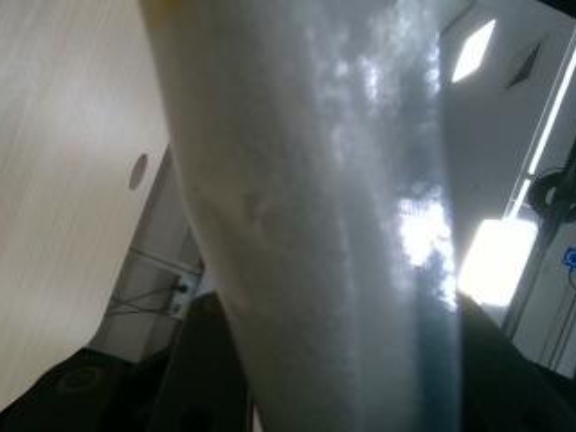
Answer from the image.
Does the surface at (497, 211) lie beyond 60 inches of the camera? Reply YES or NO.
YES
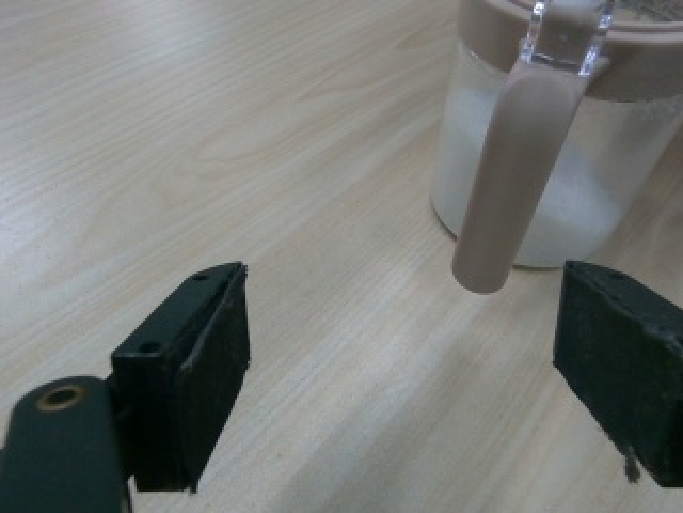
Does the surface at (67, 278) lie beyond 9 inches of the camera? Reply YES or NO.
NO
